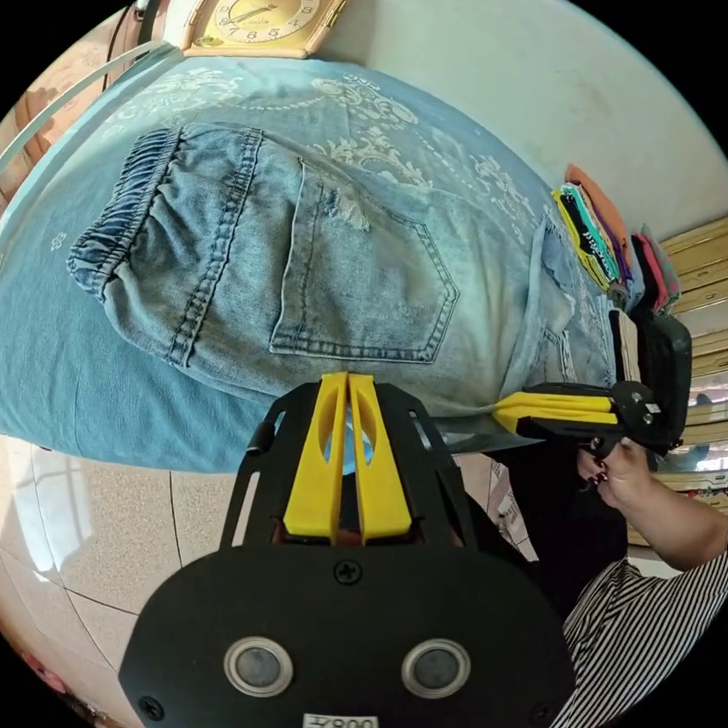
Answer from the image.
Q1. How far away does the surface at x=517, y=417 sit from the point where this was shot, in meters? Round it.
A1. I'd say 0.27 meters.

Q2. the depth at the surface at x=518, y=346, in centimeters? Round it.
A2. It's 37 centimeters away.

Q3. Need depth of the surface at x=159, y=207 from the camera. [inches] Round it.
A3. Looks like 6 inches.

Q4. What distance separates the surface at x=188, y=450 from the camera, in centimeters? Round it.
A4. The surface at x=188, y=450 sits about 17 centimeters away.

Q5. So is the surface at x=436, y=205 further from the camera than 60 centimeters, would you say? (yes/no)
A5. no

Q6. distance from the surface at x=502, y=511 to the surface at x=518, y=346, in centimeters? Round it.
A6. The distance is about 140 centimeters.

